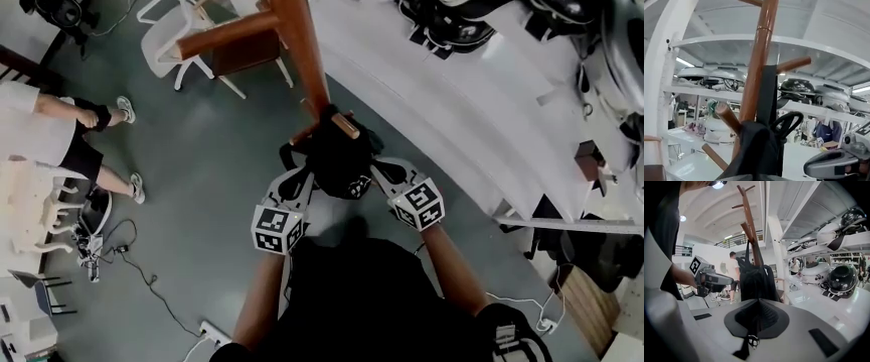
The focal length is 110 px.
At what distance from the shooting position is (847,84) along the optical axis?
123.7cm

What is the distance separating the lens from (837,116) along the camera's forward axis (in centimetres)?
58.6

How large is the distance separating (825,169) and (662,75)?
1.354 meters

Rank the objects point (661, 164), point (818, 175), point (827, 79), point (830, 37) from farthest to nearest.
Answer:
point (830, 37)
point (827, 79)
point (661, 164)
point (818, 175)

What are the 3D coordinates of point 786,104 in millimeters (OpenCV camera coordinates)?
(176, 81, 636)

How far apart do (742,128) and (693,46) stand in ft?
3.657

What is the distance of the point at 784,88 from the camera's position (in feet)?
2.878

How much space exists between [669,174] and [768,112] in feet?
4.610

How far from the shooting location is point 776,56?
3.380 ft

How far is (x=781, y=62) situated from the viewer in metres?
1.154

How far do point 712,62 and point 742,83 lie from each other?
0.756 m

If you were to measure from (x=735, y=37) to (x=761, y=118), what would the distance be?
0.826m

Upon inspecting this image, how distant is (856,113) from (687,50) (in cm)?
170.8

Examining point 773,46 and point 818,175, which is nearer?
point 818,175

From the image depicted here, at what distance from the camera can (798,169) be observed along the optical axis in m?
0.625

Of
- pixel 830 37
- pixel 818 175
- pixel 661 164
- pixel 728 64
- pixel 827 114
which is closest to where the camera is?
pixel 818 175

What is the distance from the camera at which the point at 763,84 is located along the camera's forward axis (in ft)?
0.513

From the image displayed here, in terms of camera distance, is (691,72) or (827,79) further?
(827,79)

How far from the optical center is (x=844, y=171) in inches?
4.91

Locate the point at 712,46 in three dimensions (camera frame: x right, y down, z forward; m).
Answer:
(-0.400, -0.418, 0.970)

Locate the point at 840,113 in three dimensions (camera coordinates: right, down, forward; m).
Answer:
(0.549, 0.115, 0.589)

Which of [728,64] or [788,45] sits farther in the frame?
[728,64]

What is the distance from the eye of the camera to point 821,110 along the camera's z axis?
611 millimetres
